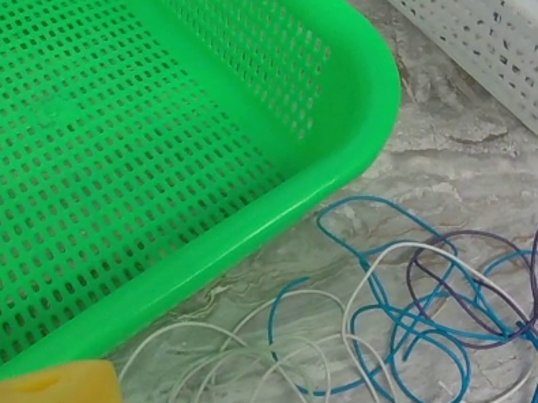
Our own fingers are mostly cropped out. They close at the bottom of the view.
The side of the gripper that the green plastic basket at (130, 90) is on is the left.
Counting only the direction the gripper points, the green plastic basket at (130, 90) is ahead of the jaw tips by 264 millimeters.
